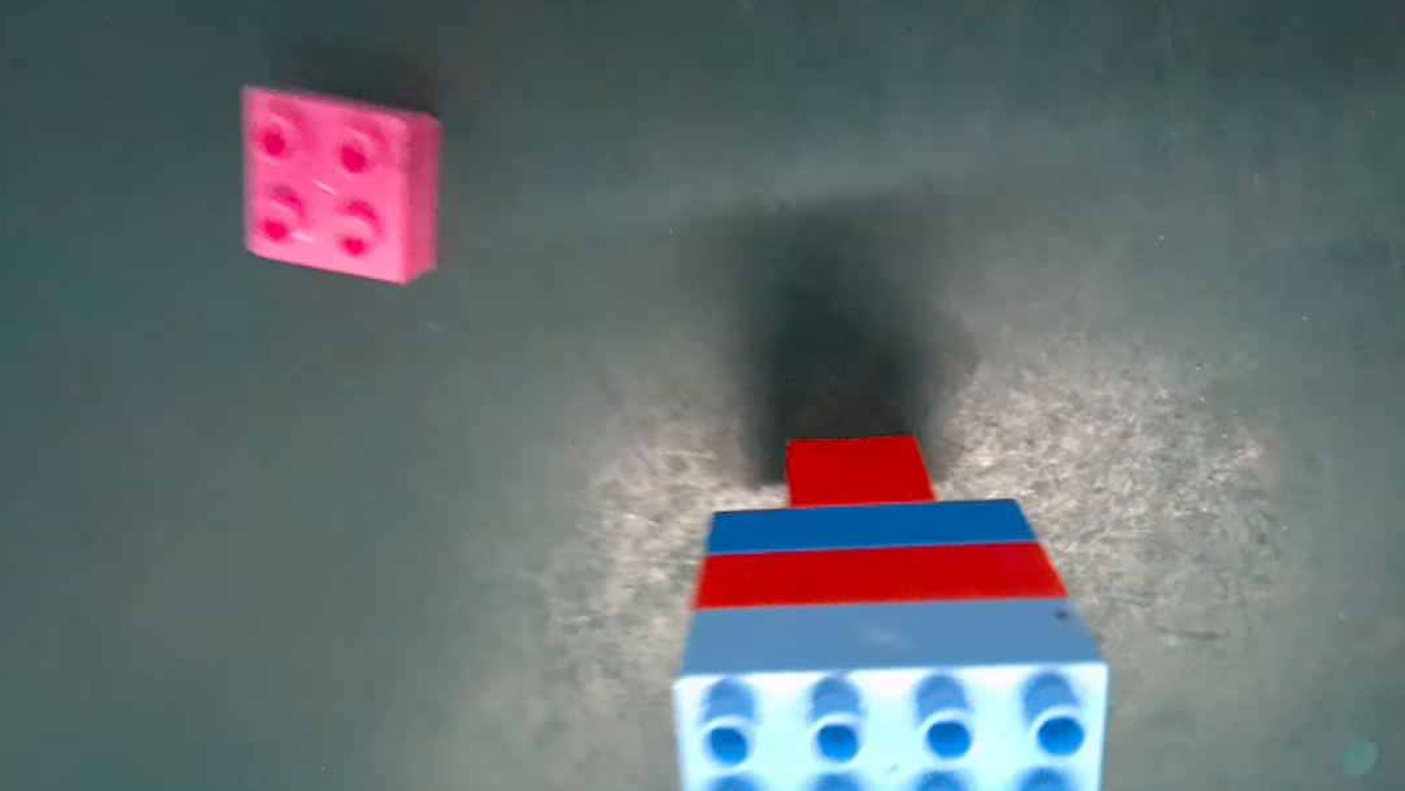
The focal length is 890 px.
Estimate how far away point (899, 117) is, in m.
0.195
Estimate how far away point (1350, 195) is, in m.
0.198
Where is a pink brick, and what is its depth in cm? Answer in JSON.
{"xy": [336, 158], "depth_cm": 18.3}
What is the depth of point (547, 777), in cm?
25.2
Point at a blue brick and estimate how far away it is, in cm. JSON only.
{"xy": [870, 728], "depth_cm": 12.9}
